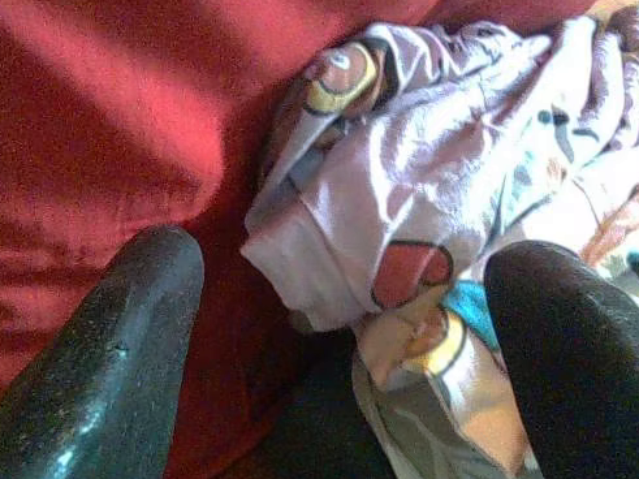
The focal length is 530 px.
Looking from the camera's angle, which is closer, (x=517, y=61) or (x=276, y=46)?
(x=276, y=46)

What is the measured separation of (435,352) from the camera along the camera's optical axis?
30.4 cm

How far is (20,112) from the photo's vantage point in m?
0.180

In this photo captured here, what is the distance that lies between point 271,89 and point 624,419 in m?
0.270

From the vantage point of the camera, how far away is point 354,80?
0.321 meters

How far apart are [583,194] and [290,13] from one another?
0.961 feet

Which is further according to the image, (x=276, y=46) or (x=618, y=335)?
(x=276, y=46)

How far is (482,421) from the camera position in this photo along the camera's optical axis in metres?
0.317

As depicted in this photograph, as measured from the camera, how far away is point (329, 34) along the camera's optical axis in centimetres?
30.8

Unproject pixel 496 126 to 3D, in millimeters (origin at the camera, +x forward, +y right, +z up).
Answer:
(370, 123, 79)

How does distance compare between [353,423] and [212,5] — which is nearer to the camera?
[212,5]

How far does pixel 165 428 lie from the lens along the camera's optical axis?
8.0 cm

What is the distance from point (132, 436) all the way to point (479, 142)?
337mm

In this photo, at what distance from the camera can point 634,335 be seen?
6.9 centimetres

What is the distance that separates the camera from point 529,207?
1.255ft

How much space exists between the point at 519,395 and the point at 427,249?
10.00 inches

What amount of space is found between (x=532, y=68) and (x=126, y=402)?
46.8 cm

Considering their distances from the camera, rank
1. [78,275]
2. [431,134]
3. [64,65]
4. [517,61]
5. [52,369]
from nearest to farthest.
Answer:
[52,369]
[64,65]
[78,275]
[431,134]
[517,61]

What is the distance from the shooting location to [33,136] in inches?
7.60

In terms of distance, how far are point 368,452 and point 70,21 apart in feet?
1.370

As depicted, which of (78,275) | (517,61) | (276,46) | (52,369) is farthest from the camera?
(517,61)

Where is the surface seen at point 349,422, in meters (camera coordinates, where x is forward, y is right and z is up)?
(0.479, 0.026, -0.166)

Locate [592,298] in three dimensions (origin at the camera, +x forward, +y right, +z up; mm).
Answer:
(77, 39, -9)
